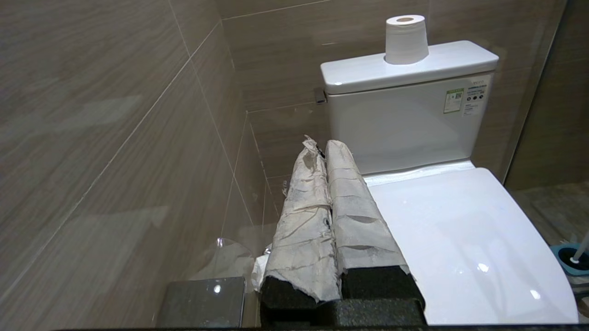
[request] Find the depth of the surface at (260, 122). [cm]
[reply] ~107.6 centimetres.
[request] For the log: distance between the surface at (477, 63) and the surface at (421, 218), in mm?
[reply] ~396 millimetres.
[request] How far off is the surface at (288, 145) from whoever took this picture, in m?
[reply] ~1.153 metres.
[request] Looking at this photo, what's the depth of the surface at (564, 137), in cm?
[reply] ~109.0 centimetres.
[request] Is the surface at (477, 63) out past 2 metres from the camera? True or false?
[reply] False.
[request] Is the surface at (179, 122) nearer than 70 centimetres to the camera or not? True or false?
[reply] True.
